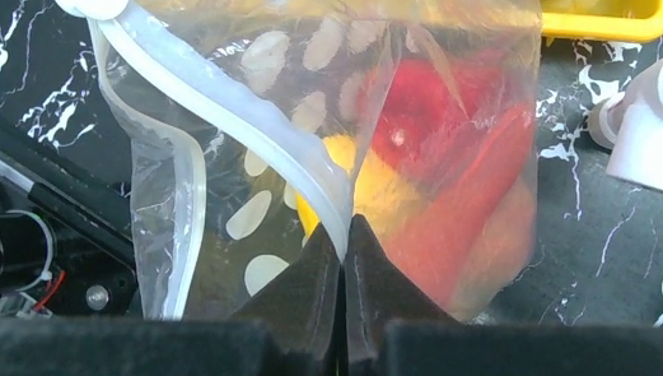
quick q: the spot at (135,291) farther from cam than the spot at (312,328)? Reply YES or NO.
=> YES.
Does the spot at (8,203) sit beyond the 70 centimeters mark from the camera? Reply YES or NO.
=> NO.
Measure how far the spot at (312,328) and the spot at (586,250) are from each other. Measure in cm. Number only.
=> 33.9
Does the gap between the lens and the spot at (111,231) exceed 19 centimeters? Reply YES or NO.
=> YES.
